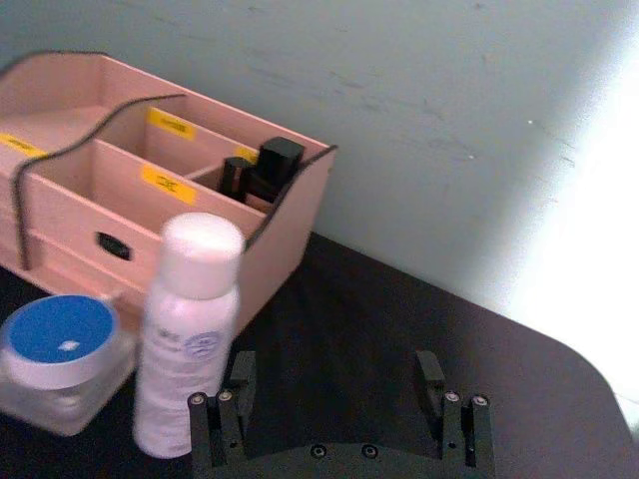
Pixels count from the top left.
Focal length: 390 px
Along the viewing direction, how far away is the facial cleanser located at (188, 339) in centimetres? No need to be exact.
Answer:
18 cm.
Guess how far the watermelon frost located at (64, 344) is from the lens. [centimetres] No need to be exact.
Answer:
21 cm.
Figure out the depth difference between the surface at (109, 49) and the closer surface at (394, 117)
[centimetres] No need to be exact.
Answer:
8 cm.
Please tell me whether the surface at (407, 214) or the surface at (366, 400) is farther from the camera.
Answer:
The surface at (407, 214).
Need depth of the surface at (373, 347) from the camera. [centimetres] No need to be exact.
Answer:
35 cm.
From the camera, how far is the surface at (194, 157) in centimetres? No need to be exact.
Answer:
36 cm.
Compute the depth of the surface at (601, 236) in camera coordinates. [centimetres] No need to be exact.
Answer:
41 cm.
